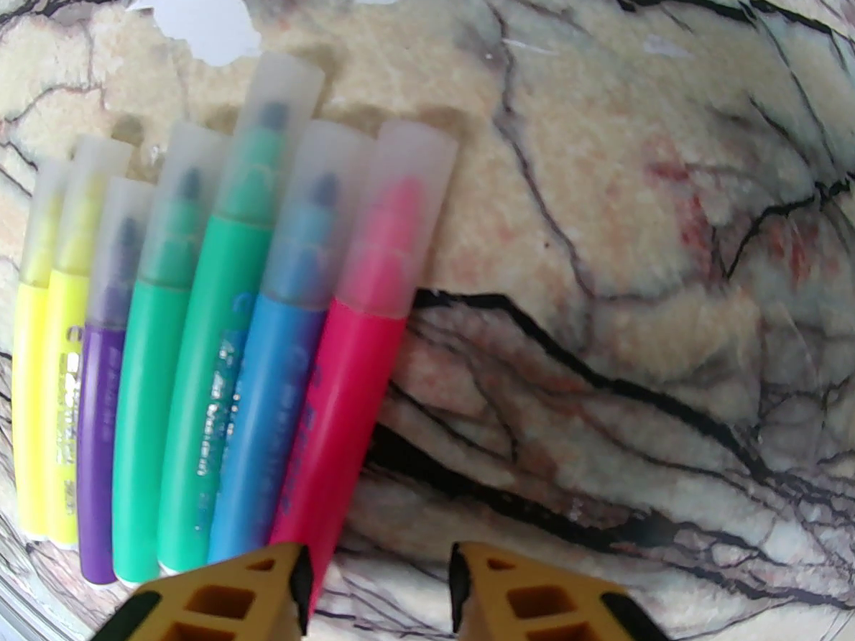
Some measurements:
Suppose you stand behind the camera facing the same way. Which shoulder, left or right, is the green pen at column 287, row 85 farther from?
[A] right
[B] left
A
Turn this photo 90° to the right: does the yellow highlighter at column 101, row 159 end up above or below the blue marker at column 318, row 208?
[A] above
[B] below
A
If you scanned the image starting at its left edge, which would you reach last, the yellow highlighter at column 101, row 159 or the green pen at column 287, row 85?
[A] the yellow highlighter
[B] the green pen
B
